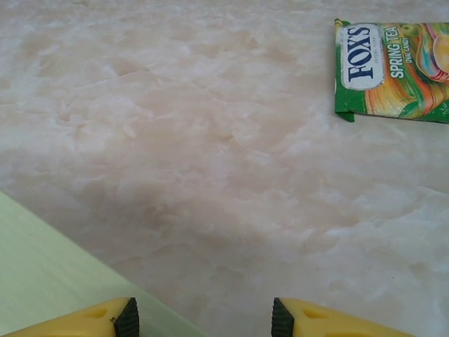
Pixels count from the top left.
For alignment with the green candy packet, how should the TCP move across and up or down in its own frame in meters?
0.168 m to the right / 0.053 m up

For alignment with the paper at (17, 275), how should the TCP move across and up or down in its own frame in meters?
0.062 m to the left / 0.003 m up

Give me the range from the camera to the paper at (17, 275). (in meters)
Approximately 0.104 m

